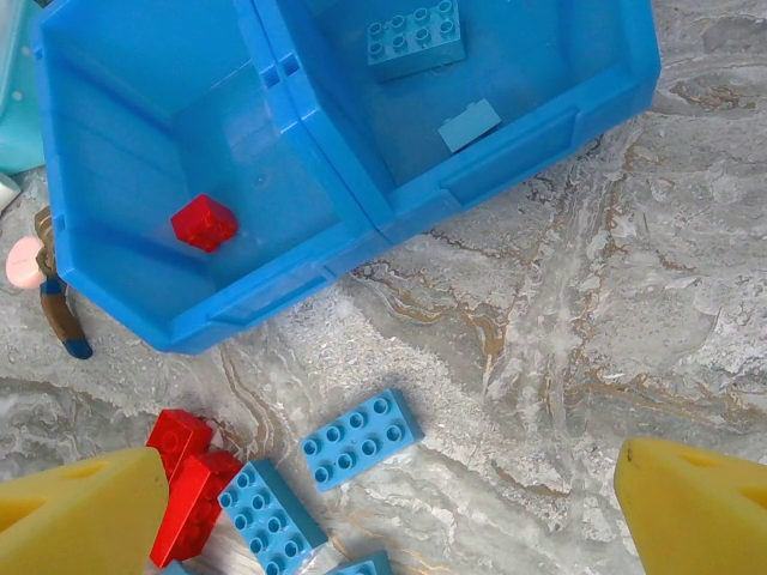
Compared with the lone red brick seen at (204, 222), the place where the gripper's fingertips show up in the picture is lower.
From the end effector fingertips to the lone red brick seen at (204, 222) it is 27.0 cm.
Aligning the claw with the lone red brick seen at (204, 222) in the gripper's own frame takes 12.4 cm to the left and 2.3 cm down.
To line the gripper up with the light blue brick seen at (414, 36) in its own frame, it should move 1.9 cm to the right and 9.1 cm up.
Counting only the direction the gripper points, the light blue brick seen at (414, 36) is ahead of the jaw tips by 28.0 cm.
